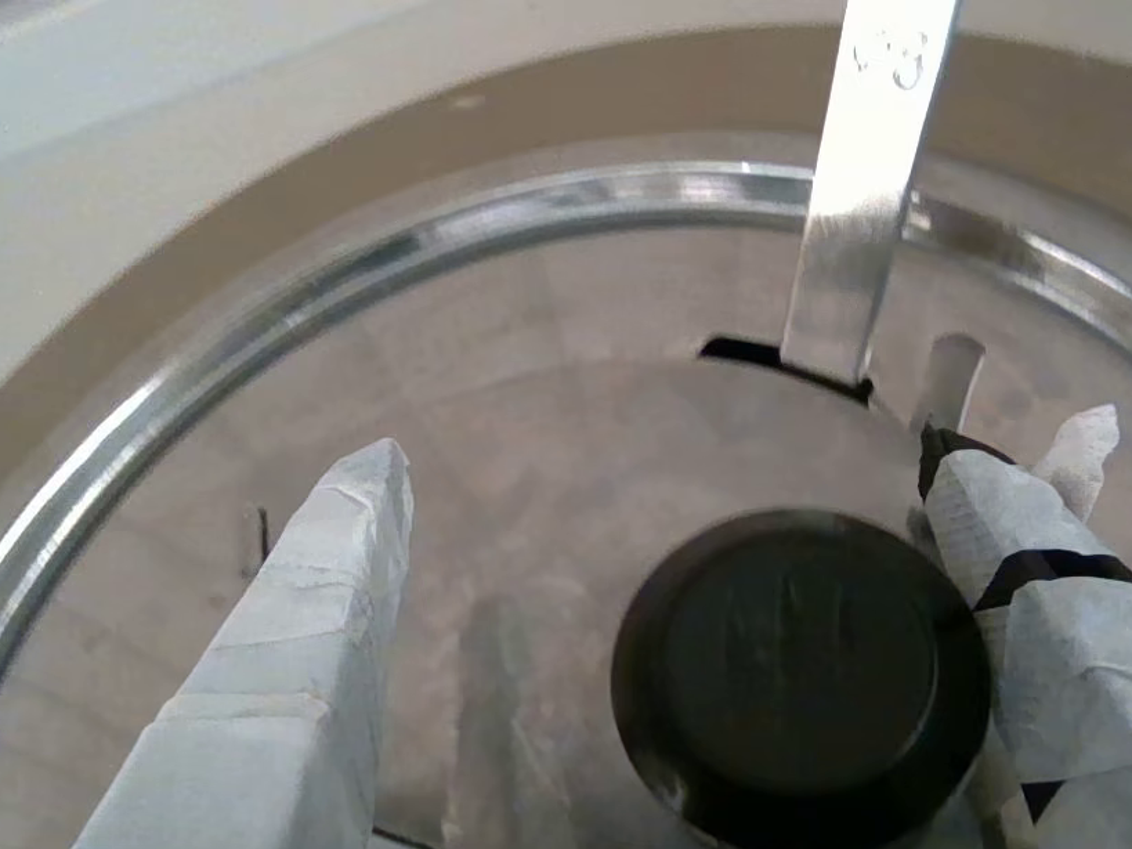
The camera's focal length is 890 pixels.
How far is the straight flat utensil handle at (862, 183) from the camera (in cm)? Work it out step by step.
True span ≈ 1.5 cm
Opposite edges: (814, 174), (911, 193)
Apparent span = √((911 − 814)² + (193 − 174)²) = 99 px
Depth = focal length × true span / apparent span = 890 × 1.5 / 99 = 13.5 cm
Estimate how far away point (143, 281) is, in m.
0.199
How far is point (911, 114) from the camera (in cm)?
12.7
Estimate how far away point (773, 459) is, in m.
0.150
